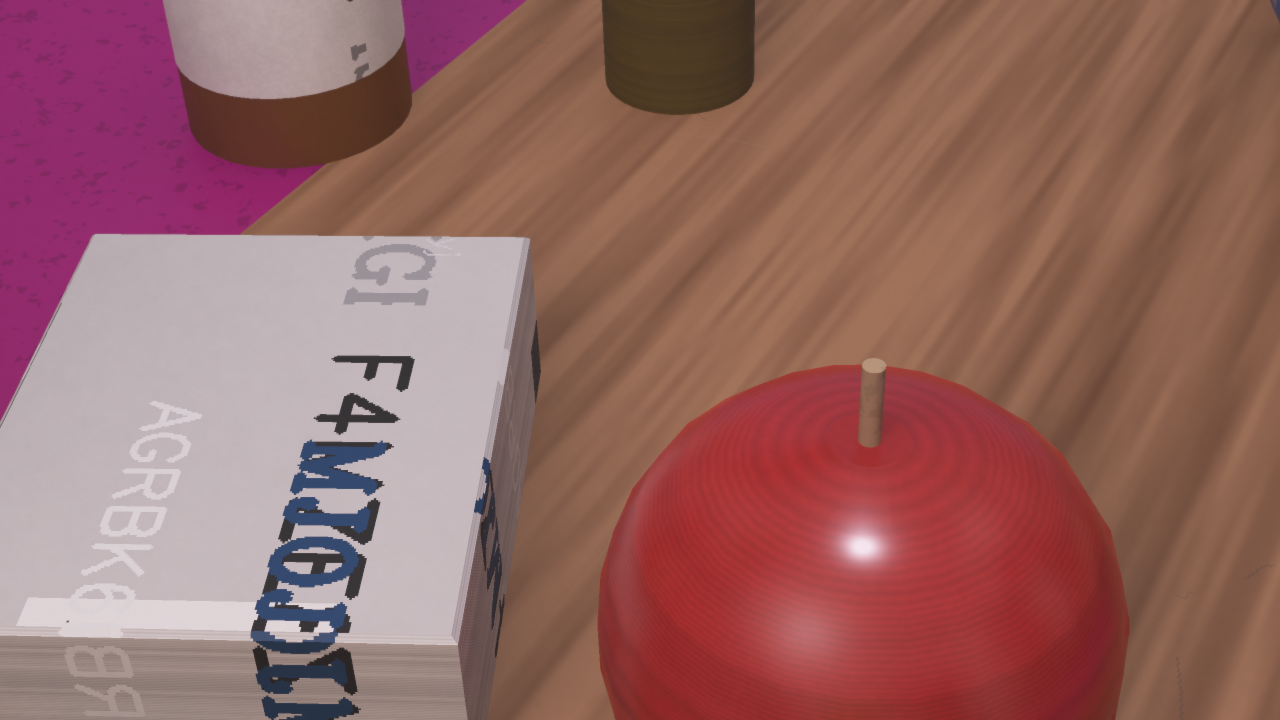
is point (221, 612) more distant from the lens than point (23, 232)
A) No
B) Yes
Answer: A
How far does point (102, 84) sit from point (23, 232)?
A) 3.3 inches
B) 0.8 inches
C) 2.0 inches
D) 1.3 inches
Answer: C
Please determine whether point (538, 354) is closer to the camera than point (181, 420).
A) No
B) Yes
Answer: A
Where along the depth axis is point (690, 696), counting from the camera?
A) 3.7 inches
B) 2.5 inches
C) 5.3 inches
D) 7.7 inches
Answer: D
Distance of point (102, 84) from the lens?
A) 7.2 inches
B) 14.9 inches
C) 30.8 inches
D) 3.5 inches
Answer: B
Now find how far point (221, 612) is from point (811, 357).
A) 9.7 inches
B) 4.5 inches
Answer: B
